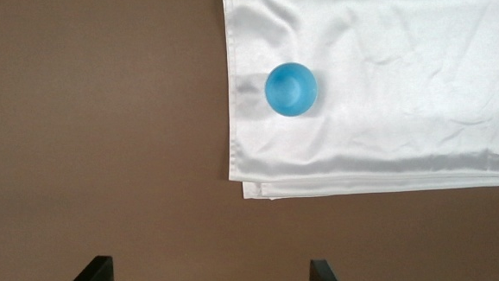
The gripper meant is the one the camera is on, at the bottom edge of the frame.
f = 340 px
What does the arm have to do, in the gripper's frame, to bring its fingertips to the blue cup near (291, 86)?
Right: 9.0 centimetres, up: 12.1 centimetres, forward: 31.1 centimetres

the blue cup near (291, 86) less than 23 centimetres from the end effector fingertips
No

